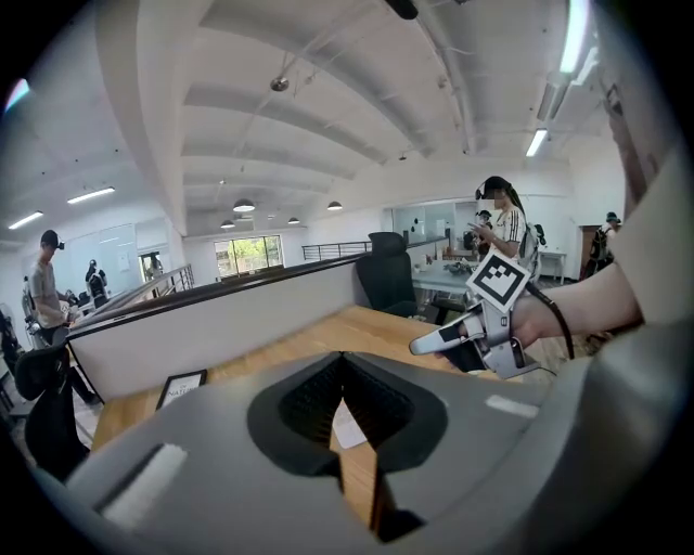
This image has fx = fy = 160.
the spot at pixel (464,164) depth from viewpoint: 356 cm.
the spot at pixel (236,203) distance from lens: 316 cm.
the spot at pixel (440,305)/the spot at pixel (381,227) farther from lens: The spot at pixel (381,227).
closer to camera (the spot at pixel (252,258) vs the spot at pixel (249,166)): The spot at pixel (249,166).
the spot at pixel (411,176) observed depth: 459 cm.
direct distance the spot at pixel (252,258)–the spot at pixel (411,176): 628 cm.
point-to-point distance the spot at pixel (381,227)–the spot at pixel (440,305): 505 cm.
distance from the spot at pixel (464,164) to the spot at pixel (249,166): 611 cm.
